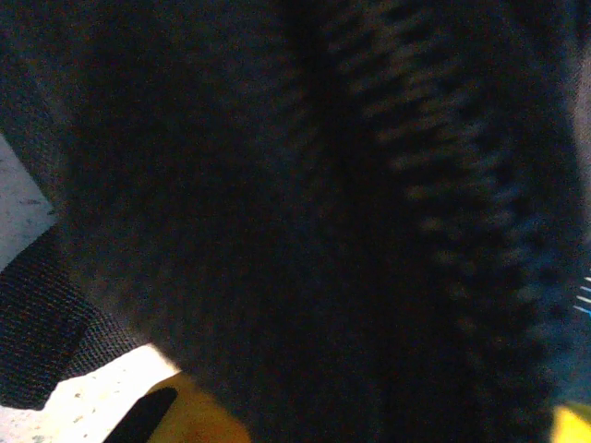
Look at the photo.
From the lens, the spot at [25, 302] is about 0.09 meters away.
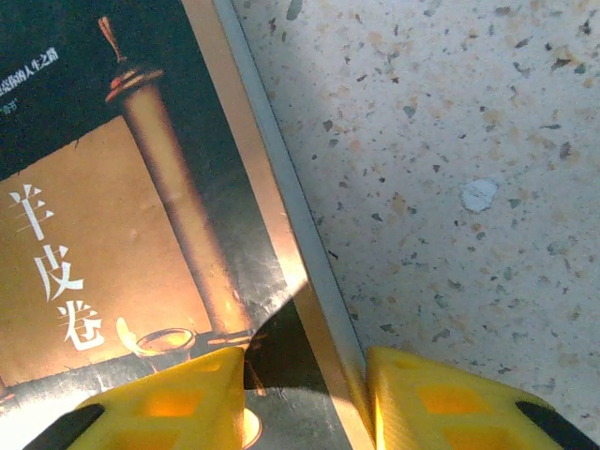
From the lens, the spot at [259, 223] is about 0.08 meters away.
